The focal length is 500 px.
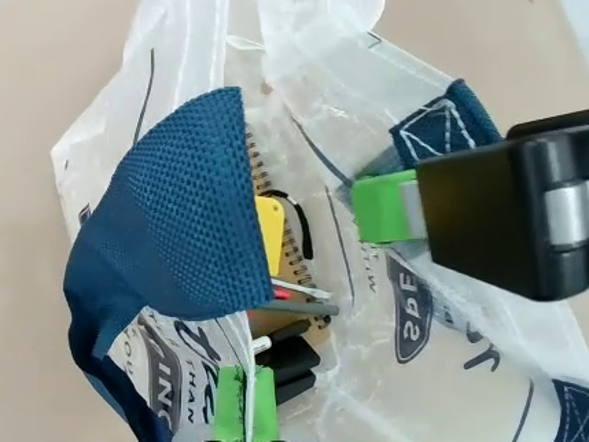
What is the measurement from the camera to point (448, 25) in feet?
1.756

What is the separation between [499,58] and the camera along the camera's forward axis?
56.6 centimetres

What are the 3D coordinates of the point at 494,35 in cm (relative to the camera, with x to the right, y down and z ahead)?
(25.6, -23.6, 56.9)

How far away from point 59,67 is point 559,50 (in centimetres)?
65.2

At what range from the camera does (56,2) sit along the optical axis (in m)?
0.364

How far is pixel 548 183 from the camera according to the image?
7.2cm

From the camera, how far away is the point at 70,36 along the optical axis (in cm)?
36.8

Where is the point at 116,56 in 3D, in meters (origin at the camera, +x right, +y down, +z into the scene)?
(-0.146, -0.139, 0.382)

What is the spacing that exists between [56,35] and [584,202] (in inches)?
16.09

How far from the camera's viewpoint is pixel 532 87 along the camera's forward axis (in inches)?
23.15

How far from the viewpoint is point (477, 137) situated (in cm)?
14.1

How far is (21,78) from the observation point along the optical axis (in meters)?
0.349

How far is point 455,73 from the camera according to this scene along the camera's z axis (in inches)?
20.81

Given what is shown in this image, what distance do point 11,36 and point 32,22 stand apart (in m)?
0.021

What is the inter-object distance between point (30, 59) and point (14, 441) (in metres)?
0.310

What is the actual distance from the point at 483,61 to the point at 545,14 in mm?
199

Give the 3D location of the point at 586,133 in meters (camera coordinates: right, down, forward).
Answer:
(0.048, -0.015, 0.072)

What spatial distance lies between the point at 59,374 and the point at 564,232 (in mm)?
368
